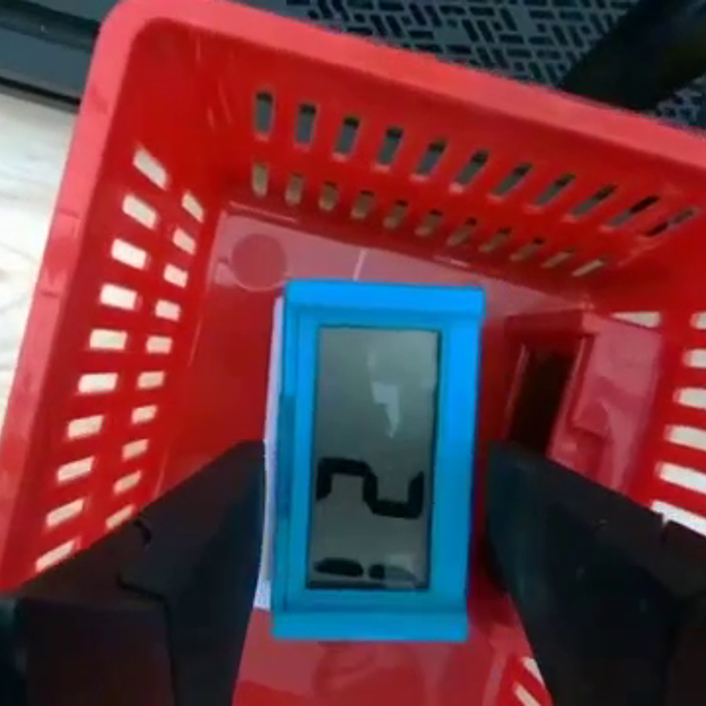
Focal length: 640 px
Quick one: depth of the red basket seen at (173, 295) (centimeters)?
13.0 cm
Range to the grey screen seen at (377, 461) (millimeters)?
104 mm
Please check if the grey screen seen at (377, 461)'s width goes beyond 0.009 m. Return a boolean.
true
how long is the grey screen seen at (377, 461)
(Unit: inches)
1.6 in
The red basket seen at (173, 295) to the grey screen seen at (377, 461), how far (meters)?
0.055 m
